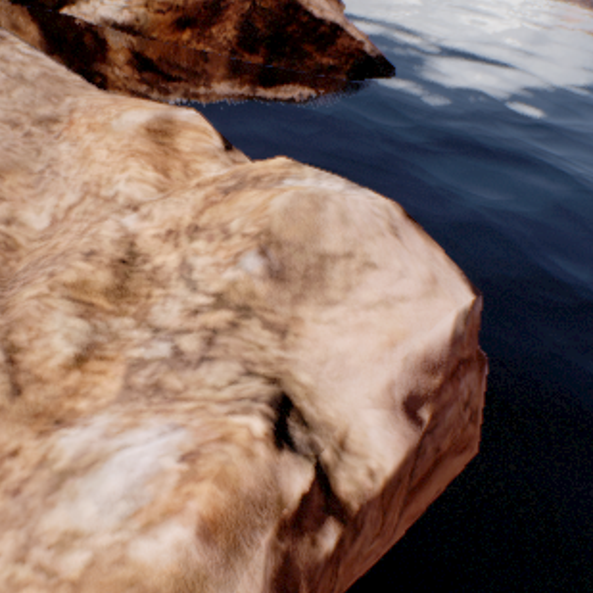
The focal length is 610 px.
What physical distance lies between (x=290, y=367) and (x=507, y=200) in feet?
87.0

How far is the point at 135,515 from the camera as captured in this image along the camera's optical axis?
4.24m

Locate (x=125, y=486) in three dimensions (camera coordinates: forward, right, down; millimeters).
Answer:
(4431, -1284, 1408)

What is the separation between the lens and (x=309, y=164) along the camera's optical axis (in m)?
27.6

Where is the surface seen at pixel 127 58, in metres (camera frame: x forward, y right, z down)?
(31.68, -9.15, -12.86)

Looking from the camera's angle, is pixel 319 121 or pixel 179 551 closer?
pixel 179 551

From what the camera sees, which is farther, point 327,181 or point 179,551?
point 327,181

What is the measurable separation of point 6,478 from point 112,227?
377cm

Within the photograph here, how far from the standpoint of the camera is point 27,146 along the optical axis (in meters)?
8.78

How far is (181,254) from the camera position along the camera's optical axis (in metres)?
7.32

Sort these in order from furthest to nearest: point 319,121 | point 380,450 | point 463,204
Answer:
point 319,121, point 463,204, point 380,450

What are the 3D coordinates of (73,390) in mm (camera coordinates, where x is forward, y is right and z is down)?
(5512, -2108, 882)

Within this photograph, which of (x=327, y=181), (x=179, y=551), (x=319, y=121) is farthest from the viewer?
(x=319, y=121)

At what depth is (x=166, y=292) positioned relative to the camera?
6833 millimetres

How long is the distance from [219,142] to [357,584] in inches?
357

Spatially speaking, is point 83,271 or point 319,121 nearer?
point 83,271

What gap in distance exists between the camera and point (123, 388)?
5562 millimetres

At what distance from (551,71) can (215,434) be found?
56283 mm

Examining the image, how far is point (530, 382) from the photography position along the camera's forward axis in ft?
65.3

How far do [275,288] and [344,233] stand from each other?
1.11 metres

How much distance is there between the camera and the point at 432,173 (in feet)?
100

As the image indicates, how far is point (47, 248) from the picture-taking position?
7.30 metres

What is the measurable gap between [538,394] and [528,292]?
559 cm
